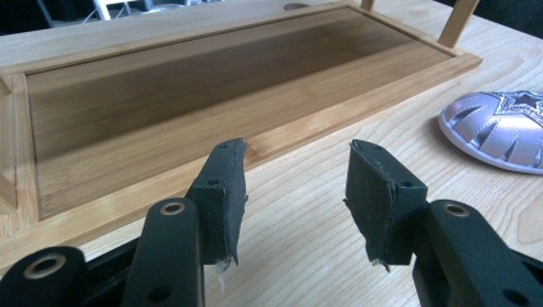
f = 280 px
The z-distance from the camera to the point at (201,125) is 23.1 centimeters.
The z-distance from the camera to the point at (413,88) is 27.6 centimeters.
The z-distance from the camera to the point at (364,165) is 8.9 centimeters.
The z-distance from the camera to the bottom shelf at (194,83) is 27.3 centimeters.
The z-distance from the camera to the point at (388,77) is 29.7 centimeters.
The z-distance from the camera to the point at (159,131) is 22.4 centimeters.
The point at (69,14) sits 169.1 centimeters from the camera.
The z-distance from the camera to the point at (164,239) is 6.1 centimeters.
